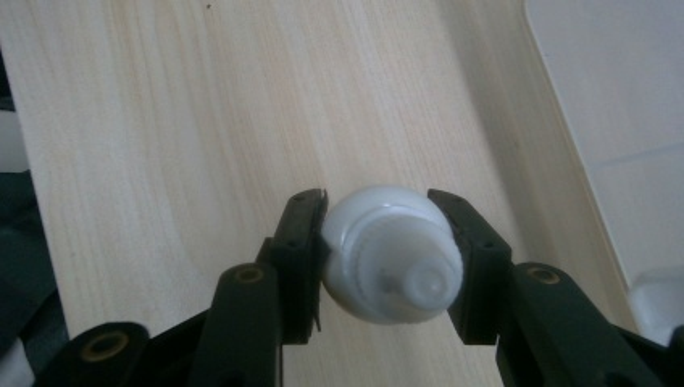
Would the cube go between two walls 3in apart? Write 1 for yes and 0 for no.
No cube in view

